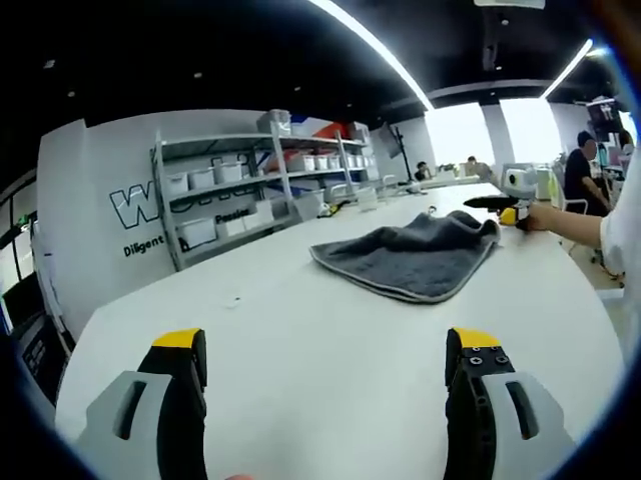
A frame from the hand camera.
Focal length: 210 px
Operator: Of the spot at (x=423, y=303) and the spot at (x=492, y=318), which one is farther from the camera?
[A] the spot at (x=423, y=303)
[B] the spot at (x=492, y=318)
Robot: A
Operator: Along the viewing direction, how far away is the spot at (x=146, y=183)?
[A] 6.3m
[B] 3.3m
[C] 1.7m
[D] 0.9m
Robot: C
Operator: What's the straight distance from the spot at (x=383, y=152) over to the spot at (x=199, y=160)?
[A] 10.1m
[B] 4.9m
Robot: B
